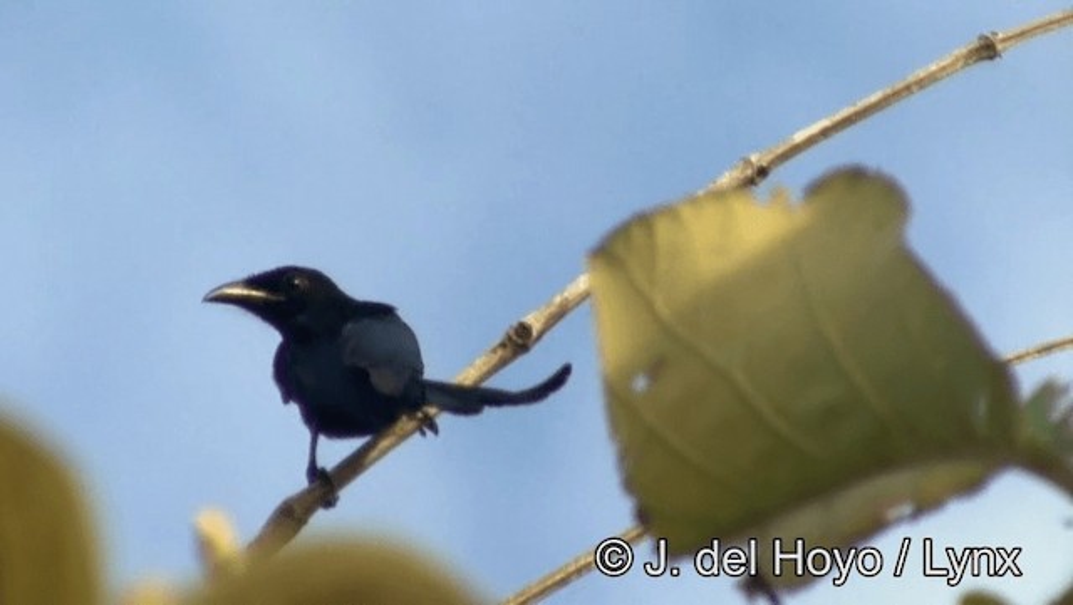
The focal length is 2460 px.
How far from the camera would you say the black bird is? Use a full sentence.
The range from the camera to the black bird is 1.34 m.
